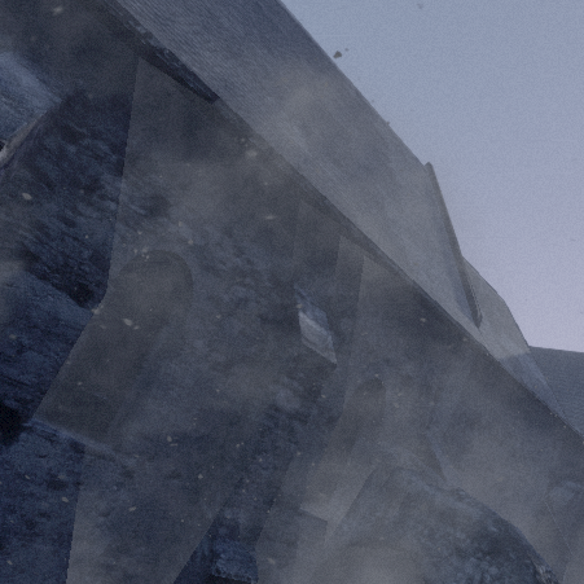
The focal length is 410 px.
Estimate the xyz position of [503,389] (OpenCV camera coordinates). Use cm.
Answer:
(547, 254, 1034)

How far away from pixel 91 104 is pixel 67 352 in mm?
2967

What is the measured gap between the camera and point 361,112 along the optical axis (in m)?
11.8

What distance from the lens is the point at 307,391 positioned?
5.53 meters

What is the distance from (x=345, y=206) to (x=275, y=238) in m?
1.56

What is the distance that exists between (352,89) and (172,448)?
10872 mm

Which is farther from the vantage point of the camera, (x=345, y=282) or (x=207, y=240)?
(x=345, y=282)

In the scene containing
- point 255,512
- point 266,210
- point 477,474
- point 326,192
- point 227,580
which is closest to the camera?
point 227,580

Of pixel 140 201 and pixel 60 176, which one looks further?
pixel 140 201

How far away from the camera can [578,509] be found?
1267 cm

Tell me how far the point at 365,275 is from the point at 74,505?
5.57 metres

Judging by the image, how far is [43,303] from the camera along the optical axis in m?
4.91

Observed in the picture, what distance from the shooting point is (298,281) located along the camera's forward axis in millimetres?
6725

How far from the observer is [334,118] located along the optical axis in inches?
382

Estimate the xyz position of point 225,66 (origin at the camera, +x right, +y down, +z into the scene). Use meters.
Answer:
(-1.00, -3.42, 6.80)

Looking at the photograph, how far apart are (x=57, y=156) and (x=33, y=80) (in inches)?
29.2

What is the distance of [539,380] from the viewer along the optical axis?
12.6 m

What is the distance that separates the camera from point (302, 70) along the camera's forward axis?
32.0 feet

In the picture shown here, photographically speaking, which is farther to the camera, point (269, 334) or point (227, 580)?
point (269, 334)

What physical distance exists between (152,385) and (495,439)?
8901 mm

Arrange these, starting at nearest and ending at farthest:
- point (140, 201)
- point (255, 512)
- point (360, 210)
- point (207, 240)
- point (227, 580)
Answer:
point (227, 580), point (255, 512), point (140, 201), point (207, 240), point (360, 210)

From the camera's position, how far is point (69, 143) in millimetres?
5112

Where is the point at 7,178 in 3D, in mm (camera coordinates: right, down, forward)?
(-3012, -1180, 4649)
